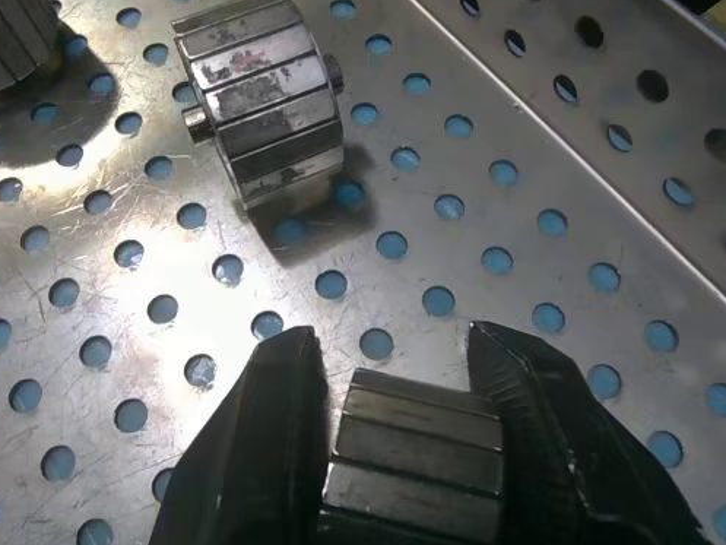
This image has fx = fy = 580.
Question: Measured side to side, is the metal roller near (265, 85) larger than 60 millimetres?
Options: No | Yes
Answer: No

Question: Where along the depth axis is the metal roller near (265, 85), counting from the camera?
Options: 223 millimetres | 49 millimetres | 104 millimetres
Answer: 104 millimetres

